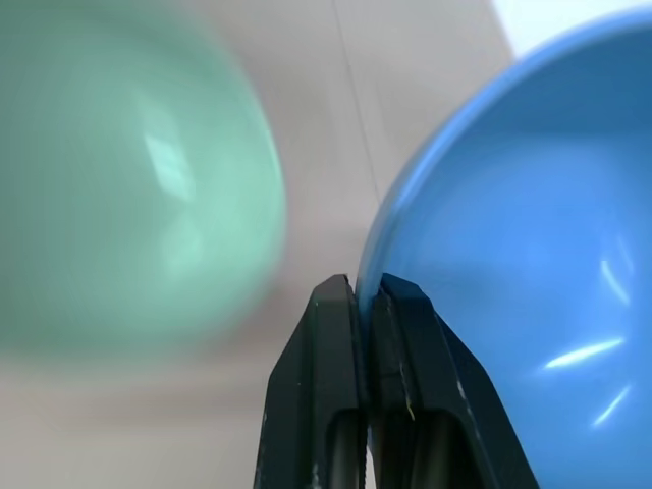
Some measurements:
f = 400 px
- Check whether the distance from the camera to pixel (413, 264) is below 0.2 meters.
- yes
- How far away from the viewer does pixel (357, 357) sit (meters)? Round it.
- Maybe 0.07 meters.
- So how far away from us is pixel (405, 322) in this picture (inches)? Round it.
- Approximately 3 inches.
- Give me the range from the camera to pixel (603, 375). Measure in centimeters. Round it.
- Around 13 centimeters.
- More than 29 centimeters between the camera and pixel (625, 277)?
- no
